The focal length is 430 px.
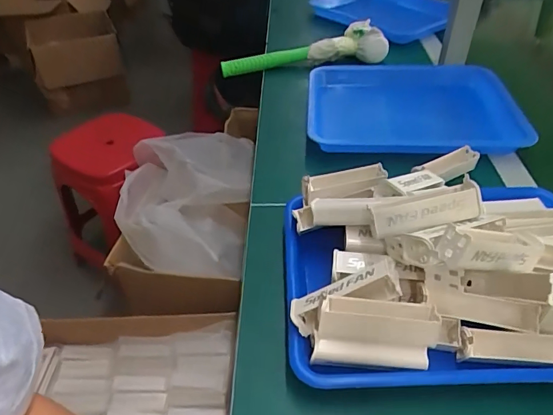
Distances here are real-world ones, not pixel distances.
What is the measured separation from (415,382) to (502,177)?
0.437m

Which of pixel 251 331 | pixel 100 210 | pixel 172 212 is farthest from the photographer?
pixel 100 210

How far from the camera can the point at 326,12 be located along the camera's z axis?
3.738ft

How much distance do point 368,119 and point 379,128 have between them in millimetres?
29

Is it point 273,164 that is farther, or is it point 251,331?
point 273,164

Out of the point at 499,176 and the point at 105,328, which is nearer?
the point at 499,176

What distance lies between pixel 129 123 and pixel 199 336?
71.7 cm

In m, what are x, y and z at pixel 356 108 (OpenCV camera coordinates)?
(0.158, -0.195, 0.853)

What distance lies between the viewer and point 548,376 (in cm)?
36.7

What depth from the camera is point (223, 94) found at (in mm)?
1813

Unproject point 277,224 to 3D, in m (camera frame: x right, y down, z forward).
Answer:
(0.001, 0.024, 0.584)

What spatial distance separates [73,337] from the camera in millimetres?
835

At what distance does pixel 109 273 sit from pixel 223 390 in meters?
0.369

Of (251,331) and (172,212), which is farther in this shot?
(172,212)

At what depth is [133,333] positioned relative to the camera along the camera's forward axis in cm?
83.1

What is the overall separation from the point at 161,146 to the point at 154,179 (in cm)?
10.2

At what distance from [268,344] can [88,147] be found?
1049 millimetres

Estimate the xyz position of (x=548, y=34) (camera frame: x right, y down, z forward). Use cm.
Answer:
(86.2, -54.7, 136.9)

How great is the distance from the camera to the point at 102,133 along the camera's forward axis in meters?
1.291

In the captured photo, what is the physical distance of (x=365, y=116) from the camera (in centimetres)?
86.2

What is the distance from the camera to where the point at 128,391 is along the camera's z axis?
78.5cm

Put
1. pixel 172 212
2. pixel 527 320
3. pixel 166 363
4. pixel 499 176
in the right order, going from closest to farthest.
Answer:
pixel 527 320 → pixel 499 176 → pixel 166 363 → pixel 172 212

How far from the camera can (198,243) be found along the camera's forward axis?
0.897 meters
